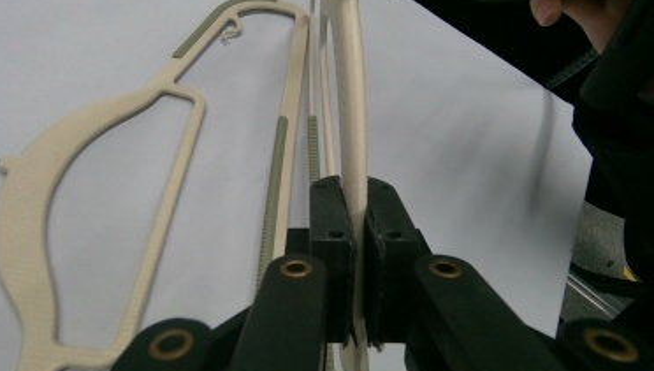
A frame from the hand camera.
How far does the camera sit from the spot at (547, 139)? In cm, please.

~34.2 cm.

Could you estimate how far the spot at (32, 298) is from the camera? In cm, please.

~13.9 cm.

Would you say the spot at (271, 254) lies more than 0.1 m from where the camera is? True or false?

True.

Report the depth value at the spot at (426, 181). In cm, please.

~25.6 cm.

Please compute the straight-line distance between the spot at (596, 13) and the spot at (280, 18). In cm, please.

~21.4 cm.

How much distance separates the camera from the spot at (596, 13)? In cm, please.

~22.4 cm.

